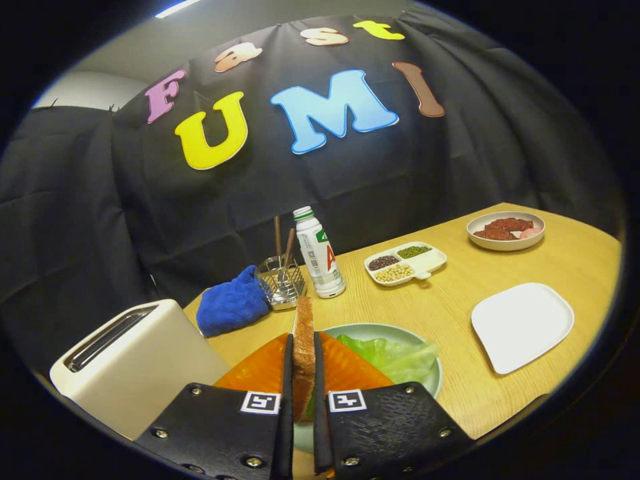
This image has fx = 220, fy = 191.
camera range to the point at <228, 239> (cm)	71.2
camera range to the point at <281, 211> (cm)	67.4
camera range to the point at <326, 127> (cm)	59.1
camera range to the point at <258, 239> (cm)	70.3
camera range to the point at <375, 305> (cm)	35.4
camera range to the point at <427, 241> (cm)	55.2
